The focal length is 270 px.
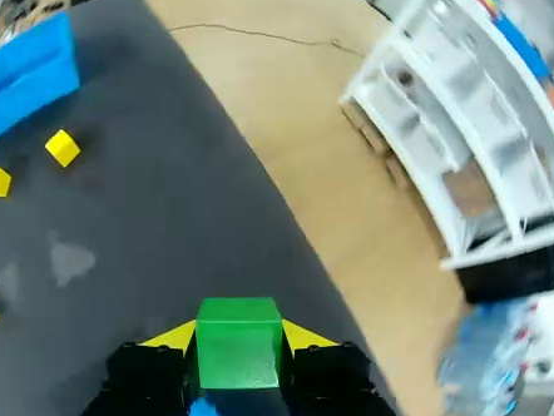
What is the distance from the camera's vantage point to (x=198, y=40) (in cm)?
131.2

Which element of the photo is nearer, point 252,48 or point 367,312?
point 367,312

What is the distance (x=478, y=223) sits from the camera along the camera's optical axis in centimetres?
118.3

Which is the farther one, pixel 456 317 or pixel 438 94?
pixel 456 317

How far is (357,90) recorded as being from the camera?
50.69 inches

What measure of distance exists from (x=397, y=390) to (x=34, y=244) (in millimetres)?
1448

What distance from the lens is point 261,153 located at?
1.160 metres

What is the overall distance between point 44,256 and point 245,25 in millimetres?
1773

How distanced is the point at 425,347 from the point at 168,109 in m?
1.452

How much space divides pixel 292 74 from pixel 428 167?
0.876 metres

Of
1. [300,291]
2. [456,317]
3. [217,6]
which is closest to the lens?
[300,291]

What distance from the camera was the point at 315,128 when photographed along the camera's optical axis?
1.280 metres

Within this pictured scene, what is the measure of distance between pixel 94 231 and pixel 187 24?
5.562 feet

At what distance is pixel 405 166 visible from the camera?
122.2 cm

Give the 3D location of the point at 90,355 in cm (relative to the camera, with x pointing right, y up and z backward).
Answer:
(-19.5, -15.4, -19.7)

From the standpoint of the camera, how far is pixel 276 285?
0.275 metres

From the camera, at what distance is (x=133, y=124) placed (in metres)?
0.293

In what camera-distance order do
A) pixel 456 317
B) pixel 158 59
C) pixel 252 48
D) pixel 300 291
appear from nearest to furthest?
pixel 300 291, pixel 158 59, pixel 456 317, pixel 252 48

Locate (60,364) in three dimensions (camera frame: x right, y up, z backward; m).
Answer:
(-0.236, -0.170, -0.180)

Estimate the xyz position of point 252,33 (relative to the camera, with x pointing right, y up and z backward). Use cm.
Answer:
(-12.5, 112.9, -143.2)

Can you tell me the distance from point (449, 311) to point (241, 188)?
144.1cm

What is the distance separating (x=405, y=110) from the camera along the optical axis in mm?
1117

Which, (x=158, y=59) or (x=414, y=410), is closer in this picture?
(x=158, y=59)
